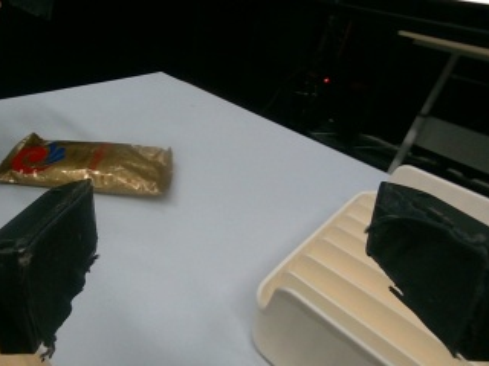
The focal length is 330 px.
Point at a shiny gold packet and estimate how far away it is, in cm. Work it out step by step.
Position in the image: (127, 170)
Edge pixels: (7, 156), (172, 175)
Size in the image = sqrt((172 - 7)**2 + (175 - 156)**2) = 166 px
Physical size ~ 19.5 cm
Depth = focal length * physical size / size in the image = 330 * 19.5 / 166 = 38.8 cm
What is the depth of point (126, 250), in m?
0.318
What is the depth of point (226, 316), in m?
0.273
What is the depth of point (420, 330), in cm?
21.2
